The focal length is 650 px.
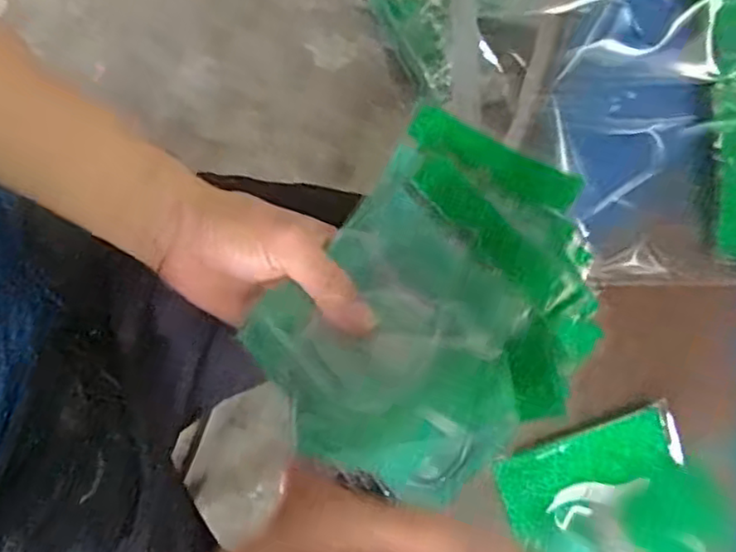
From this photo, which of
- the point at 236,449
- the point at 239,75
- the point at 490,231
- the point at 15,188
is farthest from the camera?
the point at 239,75

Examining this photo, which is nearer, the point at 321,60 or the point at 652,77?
the point at 652,77

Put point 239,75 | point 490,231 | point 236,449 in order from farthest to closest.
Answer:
point 239,75, point 236,449, point 490,231

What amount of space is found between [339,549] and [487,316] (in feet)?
0.485

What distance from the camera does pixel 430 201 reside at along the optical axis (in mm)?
354

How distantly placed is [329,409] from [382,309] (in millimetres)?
57

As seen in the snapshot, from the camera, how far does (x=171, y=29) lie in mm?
1170

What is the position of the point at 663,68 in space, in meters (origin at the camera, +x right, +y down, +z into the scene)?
(0.182, -0.128, 0.403)

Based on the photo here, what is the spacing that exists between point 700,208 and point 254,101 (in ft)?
2.921

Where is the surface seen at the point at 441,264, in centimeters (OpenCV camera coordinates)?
(3.8, -0.6, 33.6)

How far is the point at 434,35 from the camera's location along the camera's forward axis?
3.821 ft

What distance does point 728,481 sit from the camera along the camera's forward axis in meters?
0.381

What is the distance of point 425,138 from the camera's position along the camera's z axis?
364 mm

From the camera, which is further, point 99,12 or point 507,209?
point 99,12

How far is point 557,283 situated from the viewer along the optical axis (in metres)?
0.317

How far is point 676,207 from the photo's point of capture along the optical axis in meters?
0.393

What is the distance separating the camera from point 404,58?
3.869 feet

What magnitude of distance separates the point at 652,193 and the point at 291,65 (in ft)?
2.985

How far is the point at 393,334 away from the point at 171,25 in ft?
3.401

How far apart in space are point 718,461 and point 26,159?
0.432 metres

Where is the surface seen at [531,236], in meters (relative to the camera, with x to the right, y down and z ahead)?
(0.083, -0.020, 0.331)

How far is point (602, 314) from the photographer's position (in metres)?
0.369

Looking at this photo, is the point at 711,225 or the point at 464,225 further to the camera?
the point at 711,225
